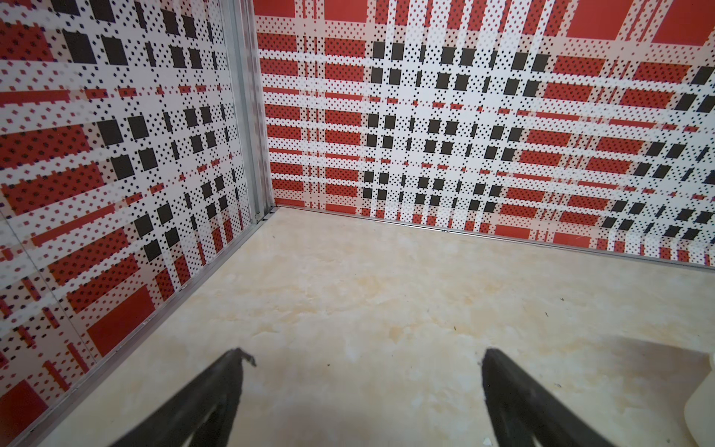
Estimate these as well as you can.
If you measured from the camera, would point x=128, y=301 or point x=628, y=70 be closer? point x=128, y=301
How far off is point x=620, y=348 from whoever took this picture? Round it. 30 cm
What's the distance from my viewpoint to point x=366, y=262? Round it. 41 cm
